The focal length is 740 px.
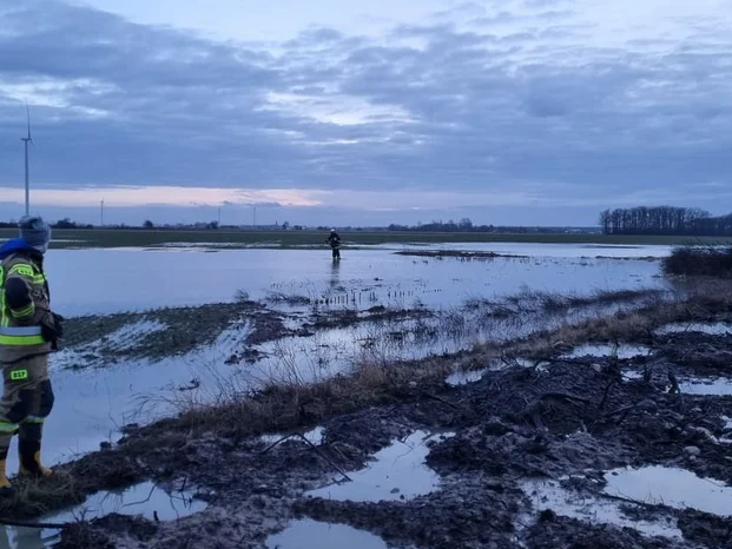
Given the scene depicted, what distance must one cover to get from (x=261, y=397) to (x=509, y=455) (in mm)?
4125

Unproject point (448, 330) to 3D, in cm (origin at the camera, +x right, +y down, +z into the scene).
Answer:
(226, 154, 2024)

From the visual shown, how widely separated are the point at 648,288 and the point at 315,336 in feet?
66.5

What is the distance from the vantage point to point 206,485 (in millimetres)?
7735

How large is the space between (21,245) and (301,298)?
20.7m

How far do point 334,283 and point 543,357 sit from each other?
2067 cm

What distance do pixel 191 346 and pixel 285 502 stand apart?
10.6 metres

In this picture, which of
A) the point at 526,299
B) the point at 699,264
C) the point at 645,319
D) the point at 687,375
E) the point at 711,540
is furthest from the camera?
the point at 699,264

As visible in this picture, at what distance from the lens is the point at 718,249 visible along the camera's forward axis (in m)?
41.8

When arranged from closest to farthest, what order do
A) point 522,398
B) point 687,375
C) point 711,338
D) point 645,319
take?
point 522,398 < point 687,375 < point 711,338 < point 645,319

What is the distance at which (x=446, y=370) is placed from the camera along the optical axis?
13927 mm

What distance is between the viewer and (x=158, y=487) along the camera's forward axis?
7.78 m

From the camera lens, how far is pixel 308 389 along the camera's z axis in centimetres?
1129

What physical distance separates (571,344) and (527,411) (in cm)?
728

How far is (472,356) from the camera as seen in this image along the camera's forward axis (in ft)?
50.2

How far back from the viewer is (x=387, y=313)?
23151mm

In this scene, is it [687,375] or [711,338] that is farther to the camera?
[711,338]

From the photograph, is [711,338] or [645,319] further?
[645,319]

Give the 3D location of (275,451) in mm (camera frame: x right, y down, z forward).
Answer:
(-1077, 2111, 8803)

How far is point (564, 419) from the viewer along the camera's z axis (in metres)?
10.1

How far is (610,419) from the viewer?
32.7 feet

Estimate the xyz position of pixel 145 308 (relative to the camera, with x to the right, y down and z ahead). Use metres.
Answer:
(-7.23, 1.12, 24.31)

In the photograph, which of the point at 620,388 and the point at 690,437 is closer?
the point at 690,437
